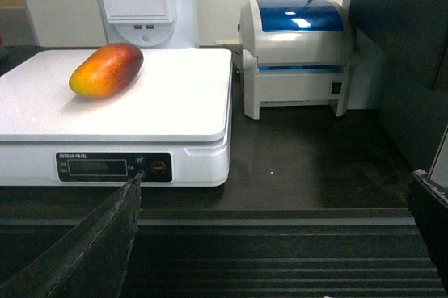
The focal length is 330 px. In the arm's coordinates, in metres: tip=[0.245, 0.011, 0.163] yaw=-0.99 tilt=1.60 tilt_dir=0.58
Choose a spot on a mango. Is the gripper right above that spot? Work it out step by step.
Mango: pixel (105, 69)
Going straight down, the gripper lands: below the image
Gap right in the image: about -0.182 m
Gap up in the image: about 0.305 m
Image right, in the arm's axes = (cos(yaw), sin(yaw)) = (cos(-0.99), sin(-0.99)) = (0.549, -0.836)
Image up, in the arm's axes = (-sin(yaw), cos(yaw)) = (0.836, 0.549)
Move = gap right * image right + gap up * image up = -0.182 * (0.549, -0.836) + 0.305 * (0.836, 0.549) = (0.155, 0.320) m
Target = tip + move = (0.245, 0.011) + (0.155, 0.320) = (0.400, 0.331) m
Length of the move = sqrt(0.155^2 + 0.320^2) = 0.356 m
Lined up (within 0.02 m)? 0.356 >= 0.02, so no
